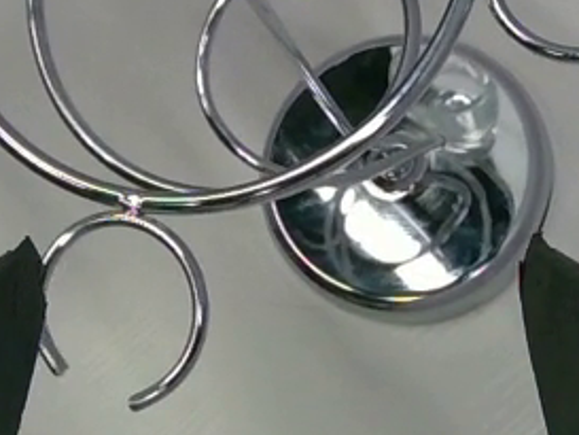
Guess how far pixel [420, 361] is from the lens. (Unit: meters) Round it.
0.40 meters
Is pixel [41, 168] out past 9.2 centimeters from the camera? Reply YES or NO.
YES
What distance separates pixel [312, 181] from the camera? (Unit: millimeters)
197 millimeters
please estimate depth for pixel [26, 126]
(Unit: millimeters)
502 millimeters
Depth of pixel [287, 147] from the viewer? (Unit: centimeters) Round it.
43 centimeters
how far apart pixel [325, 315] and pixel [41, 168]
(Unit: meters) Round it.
0.23 meters
